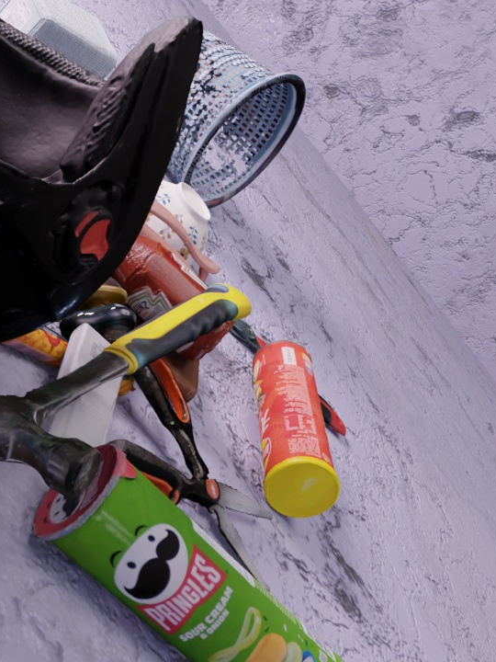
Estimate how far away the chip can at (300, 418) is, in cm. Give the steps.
Edges: (270, 343), (307, 517)
Actual size across the view ≈ 18.6 cm
Size in pixels = √((307 - 270)² + (517 - 343)²) = 178 px
Focal length ≈ 840 px
Depth = focal length · actual size / size in pixels = 840 · 18.6 / 178 = 87.8 cm
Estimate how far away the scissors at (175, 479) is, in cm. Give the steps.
Edges: (141, 368), (260, 580)
Actual size across the view ≈ 19.6 cm
Size in pixels = √((260 - 141)² + (580 - 368)²) = 243 px
Depth = focal length · actual size / size in pixels = 840 · 19.6 / 243 = 67.8 cm
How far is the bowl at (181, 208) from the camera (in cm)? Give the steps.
Edges: (154, 200), (208, 231)
Actual size across the view ≈ 7.4 cm
Size in pixels = √((208 - 154)² + (231 - 200)²) = 62 px
Depth = focal length · actual size / size in pixels = 840 · 7.4 / 62 = 100.3 cm
